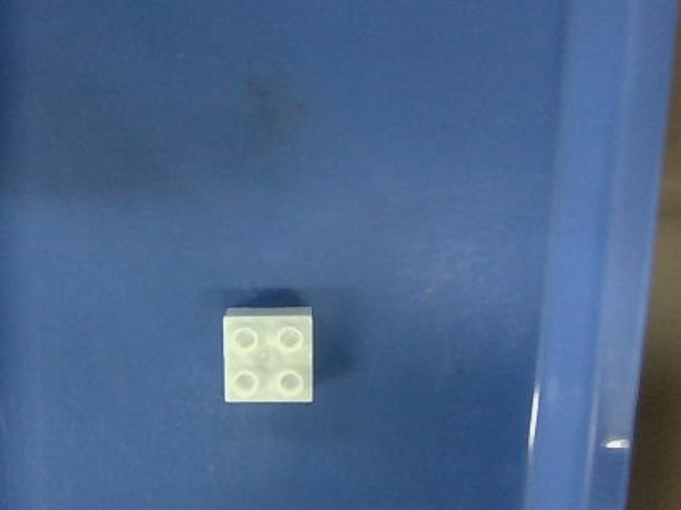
Across, is the white block bigger than 0.02 metres? Yes.
how far apart the blue tray at (171, 97) and the white block at (266, 340)
Give it in m. Approximately 0.095 metres.
